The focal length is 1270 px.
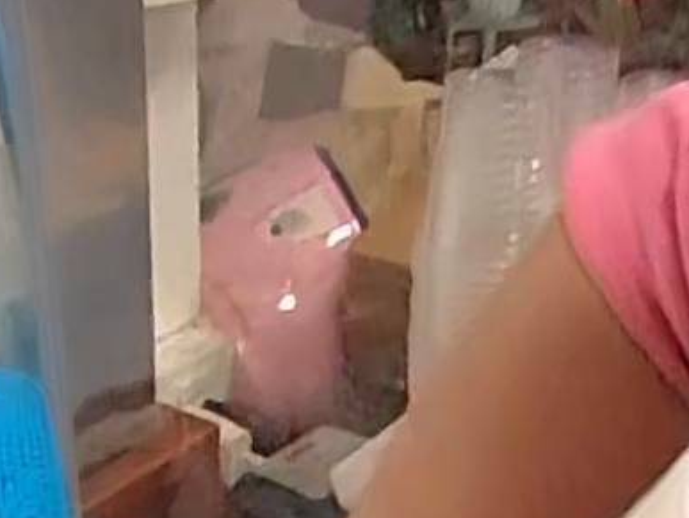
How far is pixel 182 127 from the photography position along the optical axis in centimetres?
119.2

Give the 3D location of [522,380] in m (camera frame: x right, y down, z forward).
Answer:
(0.054, 0.037, 0.390)

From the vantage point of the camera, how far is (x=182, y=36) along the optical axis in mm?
1058

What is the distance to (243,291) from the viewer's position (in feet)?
3.532

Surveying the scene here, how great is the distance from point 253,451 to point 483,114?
0.377m

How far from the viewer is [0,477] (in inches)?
28.58

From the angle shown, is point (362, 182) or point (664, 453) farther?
point (362, 182)

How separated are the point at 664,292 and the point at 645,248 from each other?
0.014 meters

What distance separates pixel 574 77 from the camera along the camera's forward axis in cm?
69.0

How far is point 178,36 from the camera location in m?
1.058

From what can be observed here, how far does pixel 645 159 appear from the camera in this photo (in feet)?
1.232

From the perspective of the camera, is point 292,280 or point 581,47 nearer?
point 581,47

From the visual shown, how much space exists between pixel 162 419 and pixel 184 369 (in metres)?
0.097

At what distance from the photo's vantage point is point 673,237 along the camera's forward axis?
371 millimetres

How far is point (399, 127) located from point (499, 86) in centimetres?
81.0

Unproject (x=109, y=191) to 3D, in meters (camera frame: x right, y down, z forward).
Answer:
(-0.228, -0.066, 1.223)

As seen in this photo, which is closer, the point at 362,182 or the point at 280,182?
the point at 280,182

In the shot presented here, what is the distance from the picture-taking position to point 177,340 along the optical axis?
3.305 feet

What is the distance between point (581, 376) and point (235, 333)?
68.3 centimetres

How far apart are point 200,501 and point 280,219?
32.2 centimetres

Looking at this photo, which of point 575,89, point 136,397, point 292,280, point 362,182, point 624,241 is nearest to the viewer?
point 624,241

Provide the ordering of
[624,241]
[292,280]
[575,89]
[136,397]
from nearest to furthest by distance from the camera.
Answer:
[624,241], [575,89], [136,397], [292,280]

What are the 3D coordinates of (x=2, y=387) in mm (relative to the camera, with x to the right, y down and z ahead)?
(-195, 73, 714)
